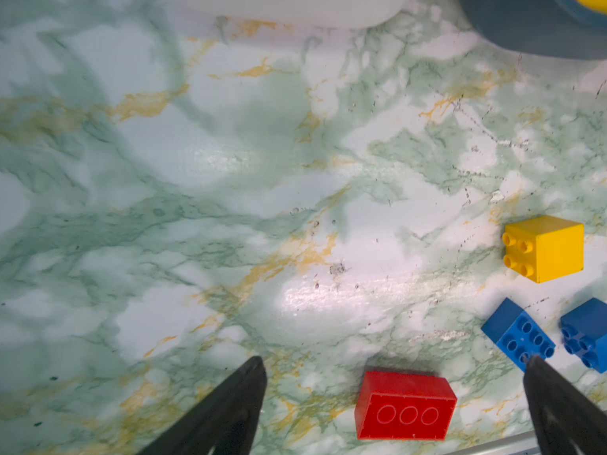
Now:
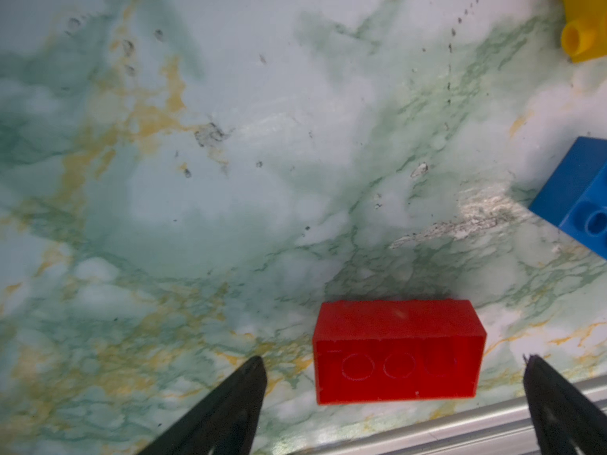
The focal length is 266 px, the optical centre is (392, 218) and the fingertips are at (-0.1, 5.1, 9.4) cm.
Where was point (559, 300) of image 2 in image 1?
[489, 383]
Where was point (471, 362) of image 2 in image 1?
[446, 417]
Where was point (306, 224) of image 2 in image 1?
[369, 322]
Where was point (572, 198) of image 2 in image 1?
[502, 329]
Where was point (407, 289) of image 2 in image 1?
[411, 367]
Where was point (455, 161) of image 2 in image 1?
[451, 300]
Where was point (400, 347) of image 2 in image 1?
[411, 403]
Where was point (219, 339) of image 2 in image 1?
[288, 390]
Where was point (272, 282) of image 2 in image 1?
[337, 353]
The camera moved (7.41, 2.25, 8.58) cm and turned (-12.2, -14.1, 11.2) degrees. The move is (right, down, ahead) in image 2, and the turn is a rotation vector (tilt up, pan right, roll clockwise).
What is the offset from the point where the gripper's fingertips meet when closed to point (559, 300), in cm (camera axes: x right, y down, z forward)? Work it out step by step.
Same point in image 1: (489, 383)
Lens distortion: small
With the camera's turn undone = (489, 383) rotated by (12.2, 14.1, -11.2) degrees = (585, 301)
Disparity in x = 585 - 559 = 26 px
Pixels from centre = 585 - 392 = 193 px
Depth = (focal length * move right - pixels from centre * move ahead) / disparity = (266 * 7.41 - 193 * 8.58) / 26 = (1971.06 - 1655.94) / 26 = 315.12 / 26 = 12.1 cm
Right of the camera ≈ 7.5 cm
Down from the camera ≈ 3.6 cm
Offset = (right, down, depth) - fingertips = (7.5, 3.6, 12.1) - (-0.1, 5.1, 9.4) = (7.6, -1.5, 2.7) cm
Between the fingers? no
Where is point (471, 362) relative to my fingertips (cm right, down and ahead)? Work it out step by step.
Same point in image 1: (446, 417)
Lens distortion: small
With the camera's turn undone = (446, 417) rotated by (12.2, 14.1, -11.2) degrees = (540, 334)
Disparity in x = 540 - 471 = 69 px
Pixels from centre = 540 - 392 = 148 px
Depth = (focal length * move right - pixels from centre * move ahead) / disparity = (266 * 7.41 - 148 * 8.58) / 69 = (1971.06 - 1269.84) / 69 = 701.22 / 69 = 10.2 cm
Right of the camera ≈ 3.0 cm
Down from the camera ≈ 5.3 cm
Offset = (right, down, depth) - fingertips = (3.0, 5.3, 10.2) - (-0.1, 5.1, 9.4) = (3.1, 0.2, 0.8) cm
Between the fingers? maybe
